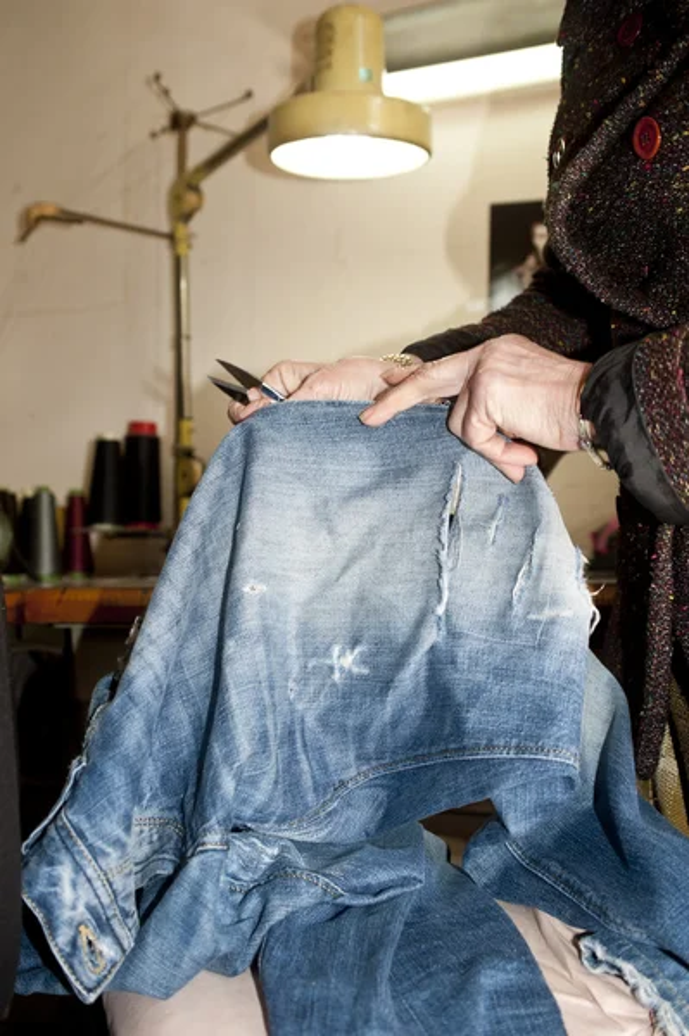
i wonder if the black thread spool located at (142, 477) is wider than 0.19 feet -> no
If I'm looking through this camera, how far away is the black thread spool located at (142, 477), in feet? Round it. Spell it out. -> six feet
If you measured straight from the black thread spool located at (142, 477) to the metal stand located at (180, 252) with a ruler, what would you get, in feet? Round it. Spell it out. -> one foot
Planning a pinch grasp: is the metal stand narrower than the 0.3 feet finger gap? -> no
